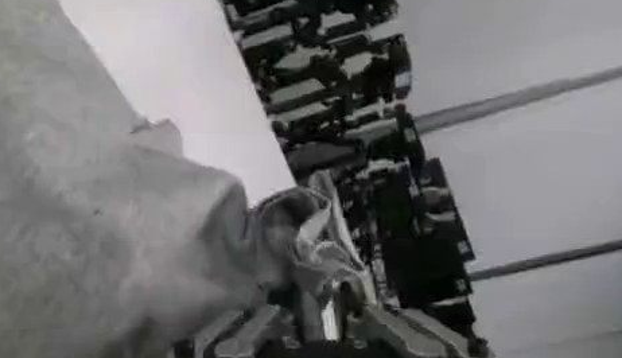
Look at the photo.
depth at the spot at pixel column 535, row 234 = 254 cm
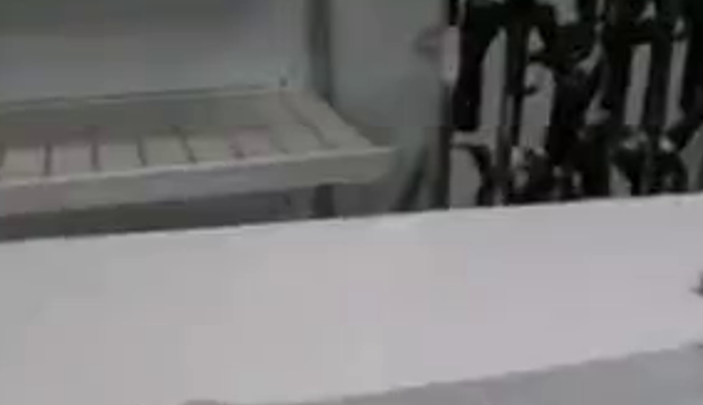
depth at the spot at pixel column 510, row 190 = 121 cm
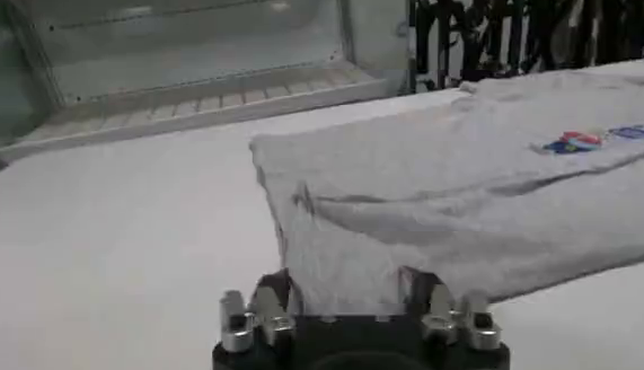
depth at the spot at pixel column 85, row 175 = 45 cm
